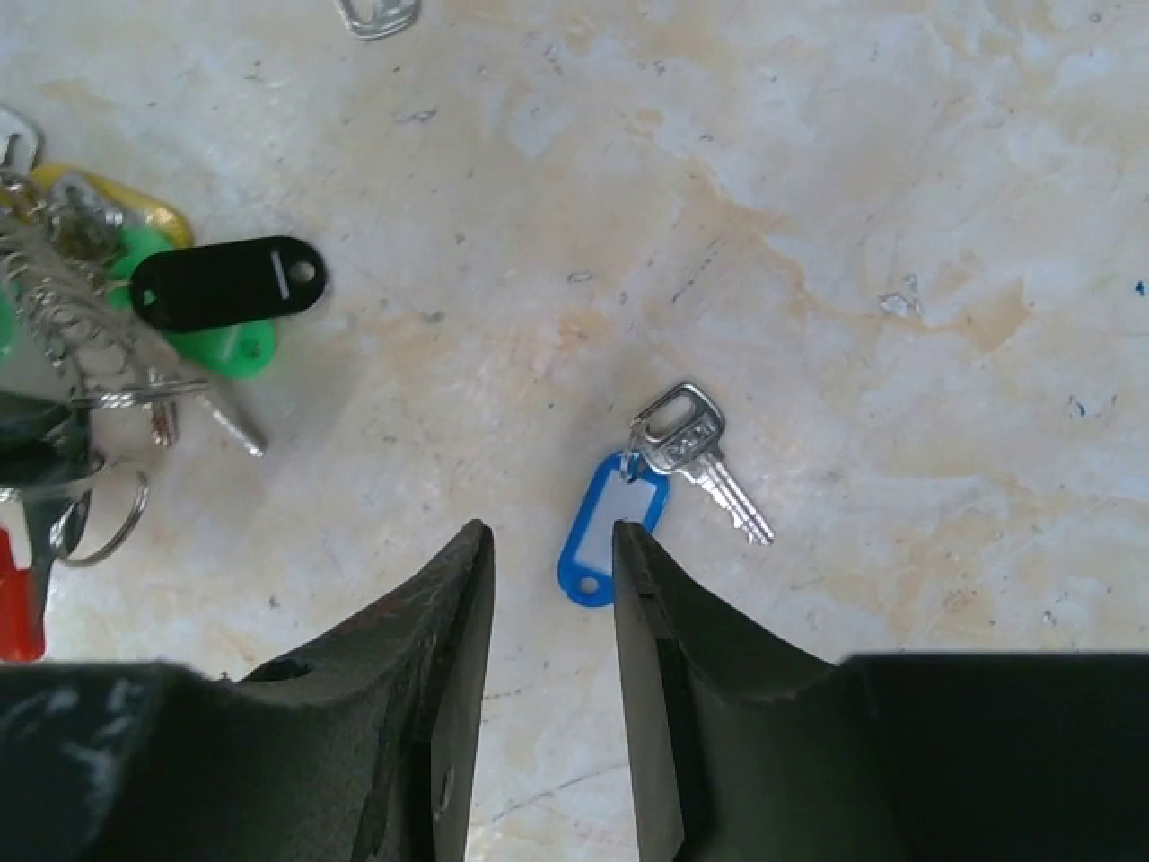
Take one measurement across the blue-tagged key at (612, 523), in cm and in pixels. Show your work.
Physical size ≈ 4.5 cm
Opposite edges: (574, 601), (642, 464)
Apparent size = √((642 − 574)² + (601 − 464)²) = 153 px
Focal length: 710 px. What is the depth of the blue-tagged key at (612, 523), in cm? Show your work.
Depth = focal length × physical size / apparent size = 710 × 4.5 / 153 = 20.9 cm
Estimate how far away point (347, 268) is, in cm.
19.7
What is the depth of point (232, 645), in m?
0.220
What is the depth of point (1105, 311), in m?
0.187
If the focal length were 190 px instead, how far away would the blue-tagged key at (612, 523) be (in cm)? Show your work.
Depth = focal length × physical size / apparent size = 190 × 4.5 / 153 = 5.6 cm
